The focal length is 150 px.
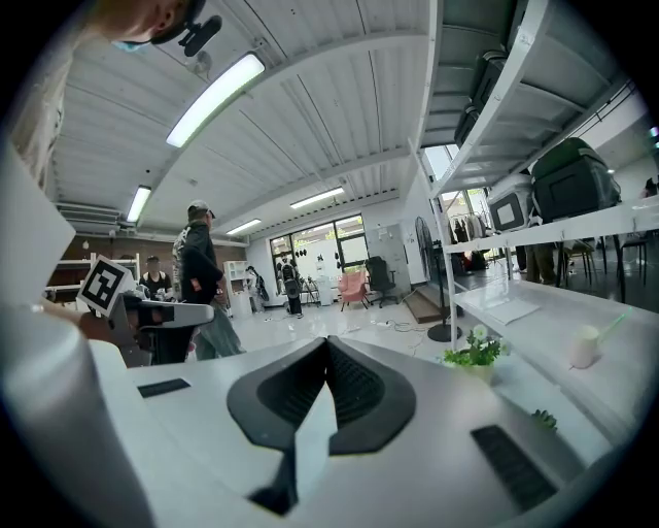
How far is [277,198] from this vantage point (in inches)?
118.28

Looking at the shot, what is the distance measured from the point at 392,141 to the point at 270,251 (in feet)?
14.212

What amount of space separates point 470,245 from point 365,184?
10.807ft

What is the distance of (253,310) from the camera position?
15.159 ft

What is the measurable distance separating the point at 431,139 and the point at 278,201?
10.088ft

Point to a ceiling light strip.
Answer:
(214, 99)

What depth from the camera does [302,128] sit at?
65.27 inches

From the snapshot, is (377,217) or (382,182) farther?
(377,217)

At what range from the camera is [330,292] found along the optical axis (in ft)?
14.351

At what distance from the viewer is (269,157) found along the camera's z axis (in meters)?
2.059

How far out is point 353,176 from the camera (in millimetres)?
3077

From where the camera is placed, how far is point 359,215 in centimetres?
433.8

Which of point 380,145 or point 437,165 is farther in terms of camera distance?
point 437,165

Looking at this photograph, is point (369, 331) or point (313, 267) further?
point (313, 267)

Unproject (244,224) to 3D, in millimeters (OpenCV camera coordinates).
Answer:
(-2126, -918, 3528)

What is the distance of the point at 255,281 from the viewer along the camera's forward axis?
15.119 feet

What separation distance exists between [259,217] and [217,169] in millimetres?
2211

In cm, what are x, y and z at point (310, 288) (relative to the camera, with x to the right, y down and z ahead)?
(-60.1, 81.6, 465.2)
